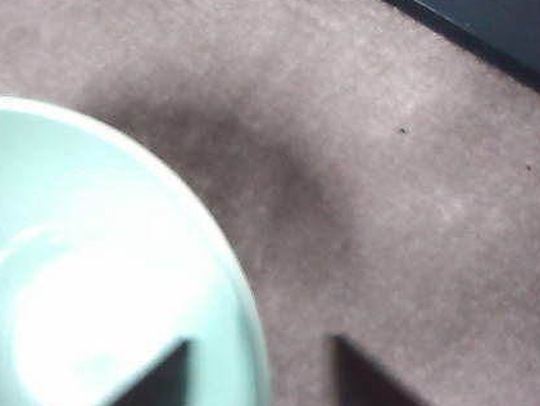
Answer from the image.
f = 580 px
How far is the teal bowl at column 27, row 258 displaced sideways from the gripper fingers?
Close to 0.063 m left.
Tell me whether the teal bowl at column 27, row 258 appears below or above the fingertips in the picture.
The teal bowl at column 27, row 258 appears above the fingertips in the picture.
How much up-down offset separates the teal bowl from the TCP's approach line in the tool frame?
That's 0.005 m up, gripper frame.
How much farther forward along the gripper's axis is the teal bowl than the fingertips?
About 0.037 m along the axis.
